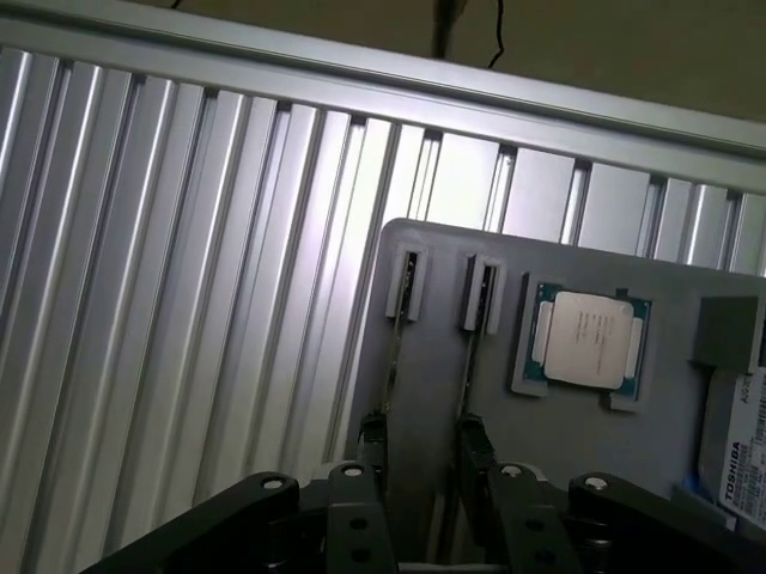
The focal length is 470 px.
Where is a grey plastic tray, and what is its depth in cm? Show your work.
Pixel: (570, 433)
Endpoints: (357, 381), (697, 437)
Size in pixels = sqrt((697 - 357)**2 + (437 - 381)**2) = 345 px
Actual size ~ 16.7 cm
Distance from the camera = focal length * actual size / size in pixels = 470 * 16.7 / 345 = 22.8 cm
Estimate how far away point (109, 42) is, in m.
0.250
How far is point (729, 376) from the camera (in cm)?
20.8
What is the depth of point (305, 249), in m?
0.247
